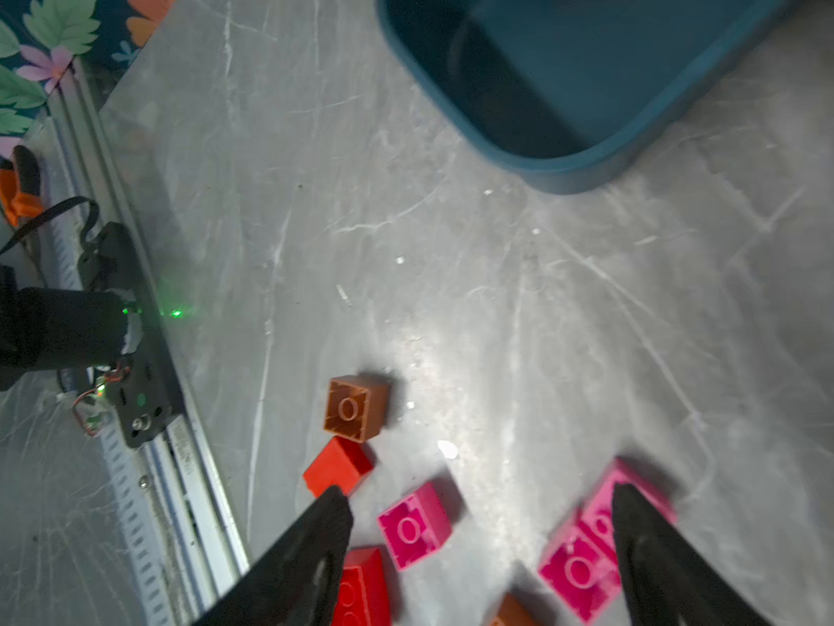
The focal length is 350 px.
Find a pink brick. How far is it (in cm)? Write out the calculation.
Position in the image: (416, 527)
Opposite edges: (386, 542), (443, 510)
Size in the image = √((443 − 386)² + (542 − 510)²) = 65 px
True size ≈ 3.8 cm
Distance from the camera = focal length × true size / size in the image = 350 × 3.8 / 65 = 20.5 cm
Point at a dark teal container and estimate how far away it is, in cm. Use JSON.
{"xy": [559, 81], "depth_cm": 20.7}
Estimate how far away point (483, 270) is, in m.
0.22
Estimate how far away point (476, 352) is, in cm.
21.8
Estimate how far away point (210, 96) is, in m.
0.32
